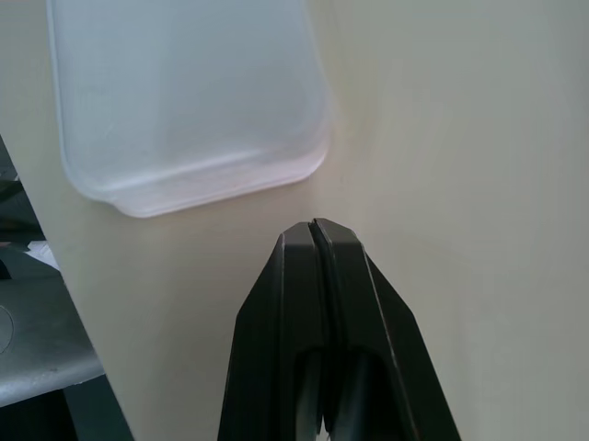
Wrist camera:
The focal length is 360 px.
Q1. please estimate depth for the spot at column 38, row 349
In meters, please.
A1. Around 0.288 meters

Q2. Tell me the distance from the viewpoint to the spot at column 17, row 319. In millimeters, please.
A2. Around 297 millimeters

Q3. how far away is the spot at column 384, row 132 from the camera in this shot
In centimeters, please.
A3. Around 12.7 centimeters

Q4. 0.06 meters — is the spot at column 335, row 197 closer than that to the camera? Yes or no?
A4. No

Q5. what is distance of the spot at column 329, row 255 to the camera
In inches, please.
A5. Around 2.7 inches

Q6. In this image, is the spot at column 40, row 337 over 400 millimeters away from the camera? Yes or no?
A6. No

